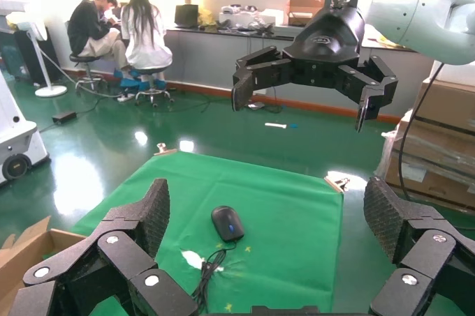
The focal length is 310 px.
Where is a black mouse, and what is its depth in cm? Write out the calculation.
Location: (224, 215)
Endpoints: (220, 205), (234, 240)
Span in pixels = √((234 - 220)² + (240 - 205)²) = 38 px
Real span ≈ 8.5 cm
Distance from the camera = focal length × real span / span in pixels = 310 × 8.5 / 38 = 69.3 cm
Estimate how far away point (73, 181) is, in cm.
213.7
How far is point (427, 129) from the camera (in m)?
1.69
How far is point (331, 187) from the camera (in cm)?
85.1
